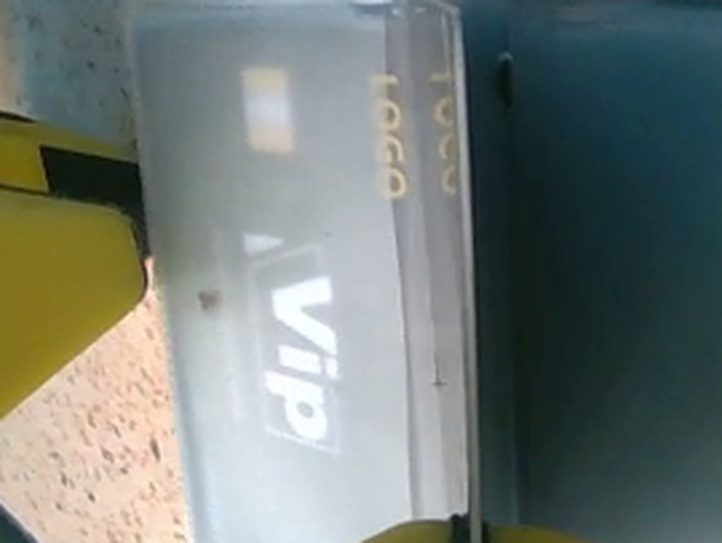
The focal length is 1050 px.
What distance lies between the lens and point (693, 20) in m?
0.097

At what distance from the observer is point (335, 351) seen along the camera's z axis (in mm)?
139

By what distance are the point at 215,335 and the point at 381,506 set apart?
3.8 cm

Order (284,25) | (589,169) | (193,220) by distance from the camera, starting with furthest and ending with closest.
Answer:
(193,220) > (284,25) > (589,169)

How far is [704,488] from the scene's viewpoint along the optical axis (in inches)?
4.38

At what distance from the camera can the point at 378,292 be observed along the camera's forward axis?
0.430ft

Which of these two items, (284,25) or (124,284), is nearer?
(284,25)

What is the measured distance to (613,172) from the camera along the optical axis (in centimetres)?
11.0

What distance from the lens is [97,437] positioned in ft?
0.846

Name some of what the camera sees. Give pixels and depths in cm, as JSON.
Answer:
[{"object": "card", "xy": [298, 316], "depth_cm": 14.4}]

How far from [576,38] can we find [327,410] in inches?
2.43

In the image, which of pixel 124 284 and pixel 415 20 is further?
pixel 124 284

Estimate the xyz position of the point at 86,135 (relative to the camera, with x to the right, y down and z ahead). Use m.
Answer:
(-0.056, -0.028, 0.219)

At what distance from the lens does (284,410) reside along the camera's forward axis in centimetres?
15.1

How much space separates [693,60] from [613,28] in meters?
0.010

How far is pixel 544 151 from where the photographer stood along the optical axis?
0.385ft

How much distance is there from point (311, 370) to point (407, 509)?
0.074 ft

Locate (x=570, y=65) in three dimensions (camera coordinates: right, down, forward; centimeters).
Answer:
(2.3, -2.2, 11.1)
